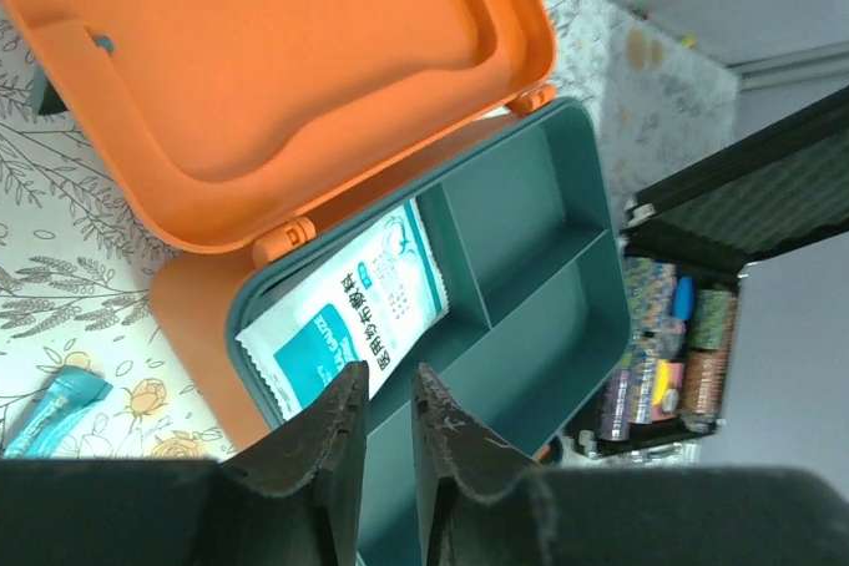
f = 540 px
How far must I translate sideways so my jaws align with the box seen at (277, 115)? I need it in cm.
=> Something like 4.4 cm to the left.
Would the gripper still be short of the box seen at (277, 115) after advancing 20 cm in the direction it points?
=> No.
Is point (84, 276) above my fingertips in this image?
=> Yes.
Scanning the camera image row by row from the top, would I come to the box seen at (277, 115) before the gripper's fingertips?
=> Yes.
